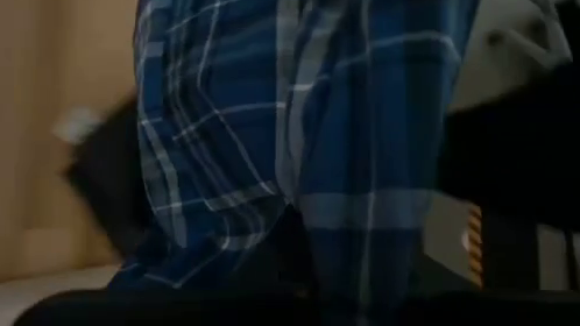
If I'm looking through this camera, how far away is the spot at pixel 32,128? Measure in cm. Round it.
37 centimeters

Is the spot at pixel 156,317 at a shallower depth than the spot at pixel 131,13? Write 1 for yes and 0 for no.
1

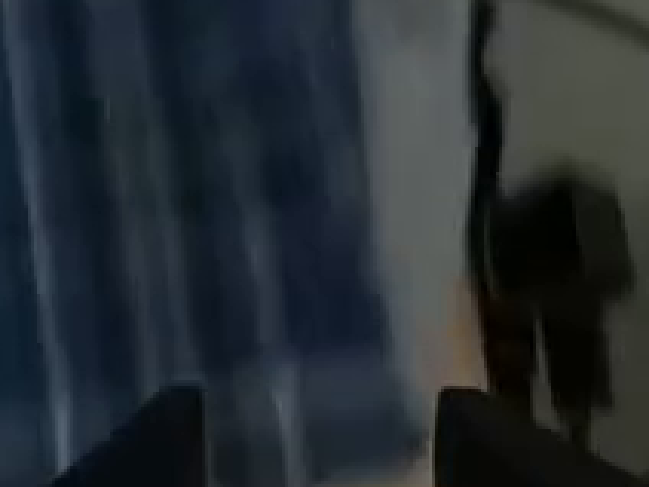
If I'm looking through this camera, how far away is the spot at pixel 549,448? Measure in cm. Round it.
9 centimeters

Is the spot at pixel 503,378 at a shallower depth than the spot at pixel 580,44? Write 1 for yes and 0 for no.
1

